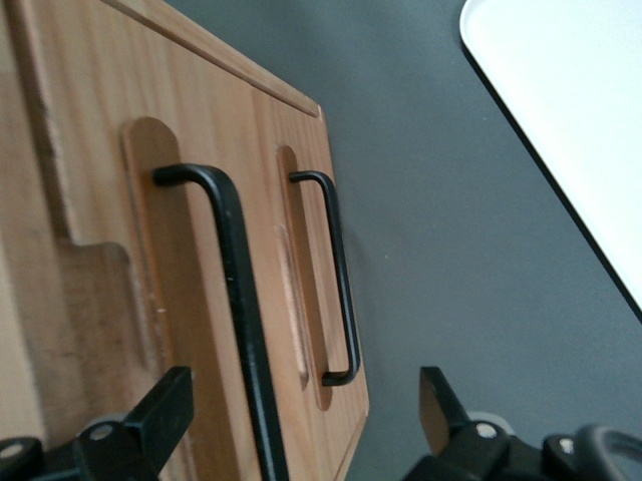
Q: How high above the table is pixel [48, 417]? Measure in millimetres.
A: 334 millimetres
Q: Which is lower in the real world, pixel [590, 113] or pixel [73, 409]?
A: pixel [590, 113]
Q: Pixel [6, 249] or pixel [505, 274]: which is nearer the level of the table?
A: pixel [505, 274]
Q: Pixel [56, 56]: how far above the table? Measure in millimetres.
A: 307 millimetres
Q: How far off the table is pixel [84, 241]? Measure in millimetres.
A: 312 millimetres
